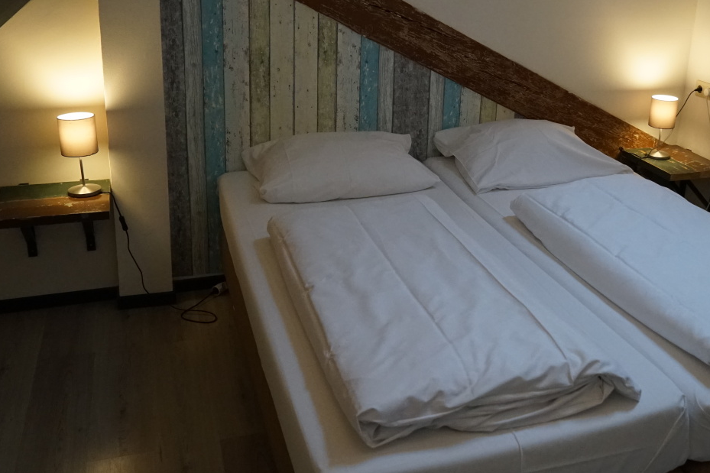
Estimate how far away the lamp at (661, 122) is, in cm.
388.3
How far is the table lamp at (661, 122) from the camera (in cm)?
388.3
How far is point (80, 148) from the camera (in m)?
2.86
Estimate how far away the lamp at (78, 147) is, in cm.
292.7
